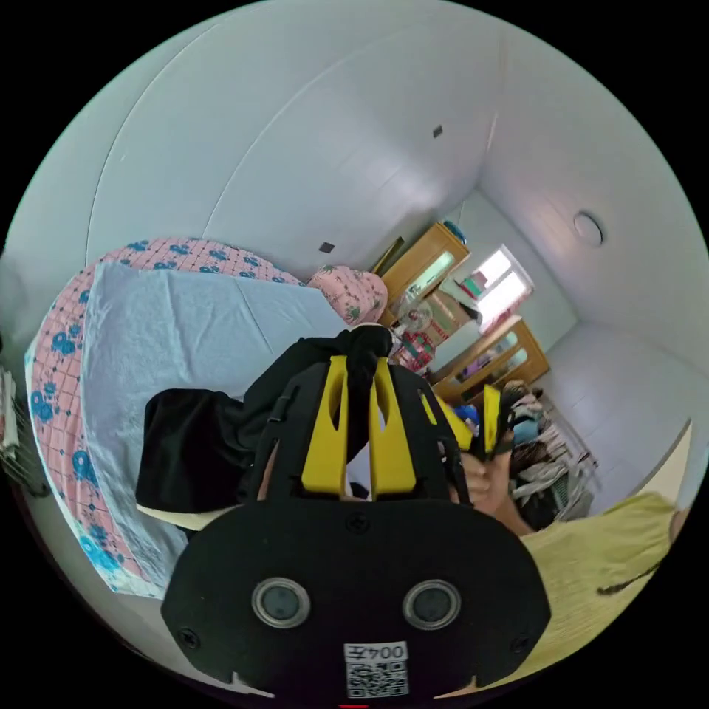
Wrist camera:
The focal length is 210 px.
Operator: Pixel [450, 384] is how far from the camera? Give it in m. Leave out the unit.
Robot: 4.175
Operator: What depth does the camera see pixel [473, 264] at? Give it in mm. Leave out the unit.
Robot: 3801
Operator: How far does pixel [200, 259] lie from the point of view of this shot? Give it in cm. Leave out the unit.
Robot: 79.8
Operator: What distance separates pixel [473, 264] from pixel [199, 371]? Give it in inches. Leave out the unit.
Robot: 193.1
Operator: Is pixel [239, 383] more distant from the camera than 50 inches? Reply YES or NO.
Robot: NO.
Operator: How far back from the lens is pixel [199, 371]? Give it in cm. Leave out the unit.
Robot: 53.9
